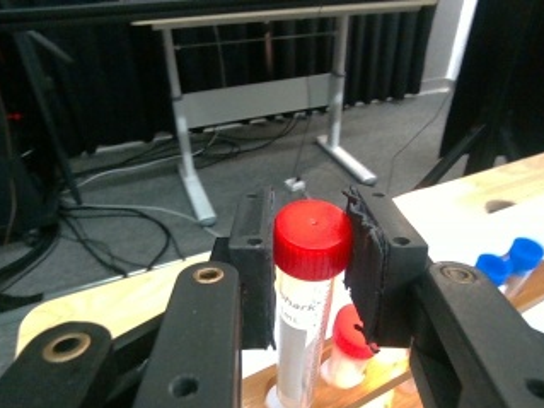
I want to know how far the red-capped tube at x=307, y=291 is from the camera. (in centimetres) 9.4
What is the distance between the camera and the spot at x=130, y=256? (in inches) 52.0
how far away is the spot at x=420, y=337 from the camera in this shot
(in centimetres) 7.2
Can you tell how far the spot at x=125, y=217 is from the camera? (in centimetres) 150.9
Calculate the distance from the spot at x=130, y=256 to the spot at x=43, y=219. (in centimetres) 32.7
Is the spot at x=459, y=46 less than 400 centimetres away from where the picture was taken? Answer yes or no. yes
